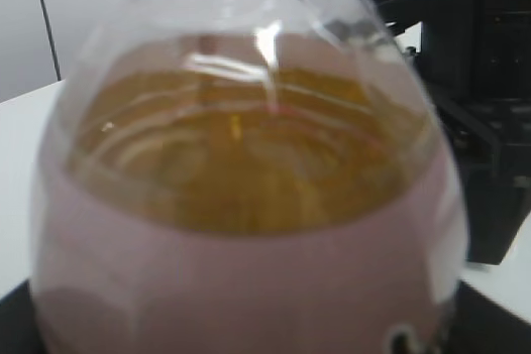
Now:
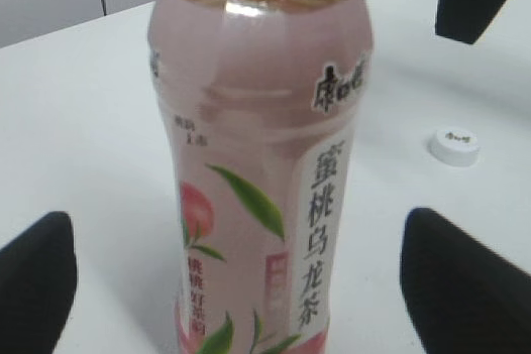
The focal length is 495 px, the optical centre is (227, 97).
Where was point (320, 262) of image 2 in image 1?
out of view
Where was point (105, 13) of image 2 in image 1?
[58, 78]
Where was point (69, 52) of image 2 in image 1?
[6, 129]
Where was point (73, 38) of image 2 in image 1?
[12, 110]
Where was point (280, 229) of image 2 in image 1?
out of view
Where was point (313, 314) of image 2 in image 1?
out of view
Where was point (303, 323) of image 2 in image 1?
out of view
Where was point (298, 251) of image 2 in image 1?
out of view
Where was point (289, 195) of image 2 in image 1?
out of view
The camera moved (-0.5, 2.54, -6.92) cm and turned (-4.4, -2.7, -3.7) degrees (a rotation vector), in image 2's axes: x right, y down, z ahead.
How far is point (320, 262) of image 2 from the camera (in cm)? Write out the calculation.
Match in image 1: out of view, so can't triangulate
Depth ≈ 16.0 cm
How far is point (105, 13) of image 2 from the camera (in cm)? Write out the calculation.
Match in image 1: (58, 78)
Lens distortion: small
With the camera's turn undone = (58, 78) rotated by (4.4, 2.7, 3.7) degrees = (85, 30)
Parallax in x = 85 − 105 = -20 px
Pixels from centre = 85 − 227 = -142 px
Depth = (focal length × move right − pixels from centre × move ahead) ÷ parallax = (495 × (-0.5) − (-142) × (-6.92)) ÷ (-20) = (-247.5 − 982.64) ÷ (-20) = -1230.14 ÷ (-20) = 61.5 cm
